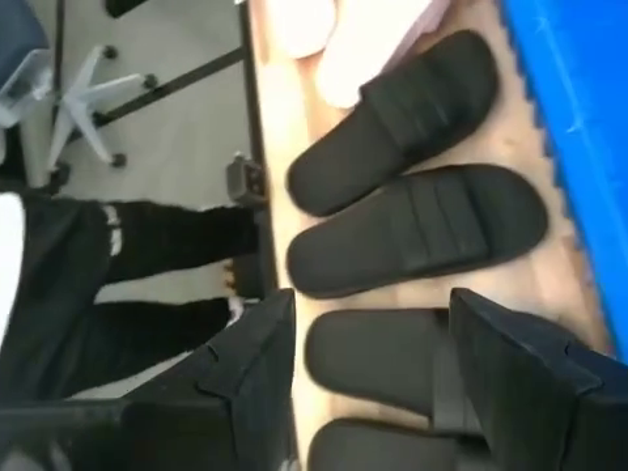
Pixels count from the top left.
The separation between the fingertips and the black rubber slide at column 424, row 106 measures 345 millimetres.
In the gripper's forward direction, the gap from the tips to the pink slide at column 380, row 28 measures 415 millimetres.
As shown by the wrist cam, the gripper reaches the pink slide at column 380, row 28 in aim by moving up.
